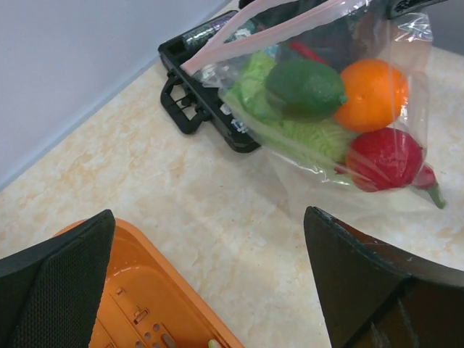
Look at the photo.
Q1. Assuming the green fruit at (x=304, y=87) stays put, should the red fruit at (x=383, y=157) be carried down or up in the picture to reach it?
A1. up

Q2. In the direction the gripper is pointing, would moving 10 in take the fingertips beyond the green fruit at (x=304, y=87)? (Y/N)
A2. Y

Q3. right or left: the green fruit at (x=304, y=87) position relative to gripper in the photo?
A3. right

Q4. In the camera image, which side of the gripper is the red fruit at (x=383, y=157) on: left or right?
A4. right

